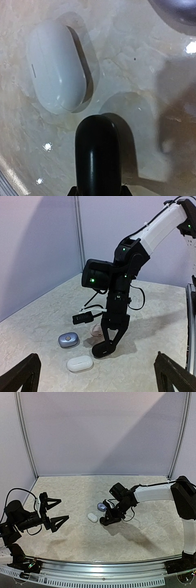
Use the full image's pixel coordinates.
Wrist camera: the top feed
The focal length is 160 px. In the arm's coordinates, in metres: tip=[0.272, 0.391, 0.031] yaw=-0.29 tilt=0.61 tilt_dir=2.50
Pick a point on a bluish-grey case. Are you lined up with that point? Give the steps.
Bluish-grey case: pixel (194, 9)
Going straight down, the gripper lands at: (115, 177)
Gap right in the image ≈ 0.047 m
Gap up in the image ≈ 0.101 m
Image right, in the arm's axes = (cos(yaw), sin(yaw)) = (cos(-0.29), sin(-0.29)) = (0.958, -0.286)
Image up, in the arm's axes = (-sin(yaw), cos(yaw)) = (0.286, 0.958)
Move = gap right × image right + gap up × image up = 0.047 × (0.958, -0.286) + 0.101 × (0.286, 0.958) = (0.074, 0.083) m
Goal = tip + move = (0.272, 0.391) + (0.074, 0.083) = (0.346, 0.474) m
Length of the move = √(0.074² + 0.083²) = 0.111 m
Lined up (within 0.02 m)? 0.111 ≥ 0.02, so no
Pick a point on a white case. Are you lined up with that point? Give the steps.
White case: pixel (57, 72)
Going straight down, the gripper lands at: (115, 177)
Gap right in the image ≈ -0.026 m
Gap up in the image ≈ 0.076 m
Image right, in the arm's axes = (cos(yaw), sin(yaw)) = (cos(-0.29), sin(-0.29)) = (0.958, -0.286)
Image up, in the arm's axes = (-sin(yaw), cos(yaw)) = (0.286, 0.958)
Move = gap right × image right + gap up × image up = -0.026 × (0.958, -0.286) + 0.076 × (0.286, 0.958) = (-0.003, 0.080) m
Goal = tip + move = (0.272, 0.391) + (-0.003, 0.080) = (0.269, 0.471) m
Length of the move = √((-0.003)² + 0.080²) = 0.080 m
Lined up (within 0.02 m)? 0.080 ≥ 0.02, so no
